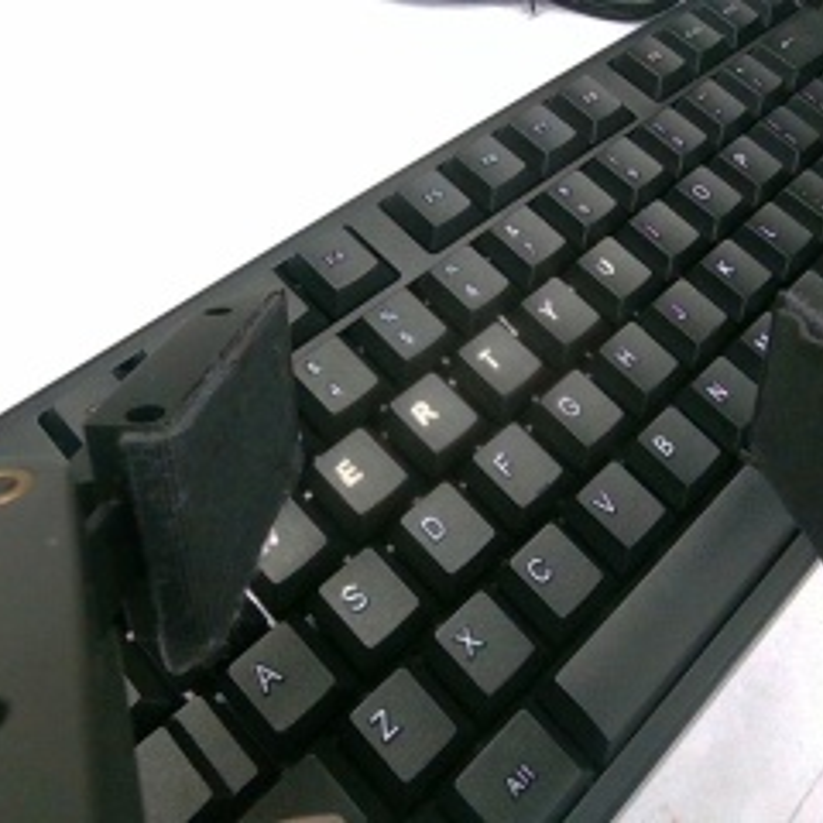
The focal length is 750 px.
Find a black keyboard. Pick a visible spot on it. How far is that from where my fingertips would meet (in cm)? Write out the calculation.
Where the fingertips would meet: at (509, 379), depth ~ 10.8 cm
Black keyboard: at (540, 557), depth ~ 13.7 cm
Ahead = object depth - fingertip depth = 13.7 - 10.8 = 2.9 cm
Right of the fingertips ~ 0.7 cm
Down from the fingertips ~ 3.1 cm
Straight-line distance = sqrt(ahead**2 + right**2 + down**2) = sqrt(2.9**2 + 0.7**2 + 3.1**2) = 4.3 cm
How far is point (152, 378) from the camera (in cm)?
8.4
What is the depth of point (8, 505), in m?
0.071
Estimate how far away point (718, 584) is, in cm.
14.1
